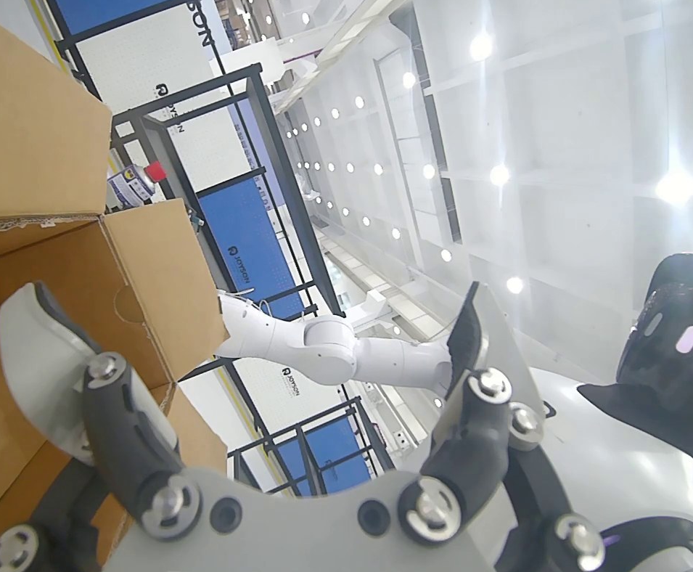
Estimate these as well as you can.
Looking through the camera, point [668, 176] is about 3.90 metres away.
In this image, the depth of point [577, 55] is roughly 4.10 metres.
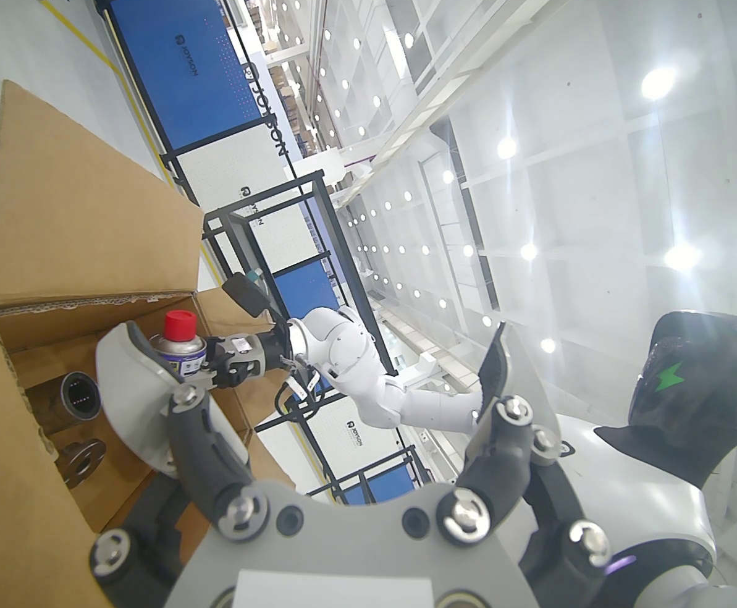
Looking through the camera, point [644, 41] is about 2.93 metres away.
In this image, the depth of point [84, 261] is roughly 0.19 metres.
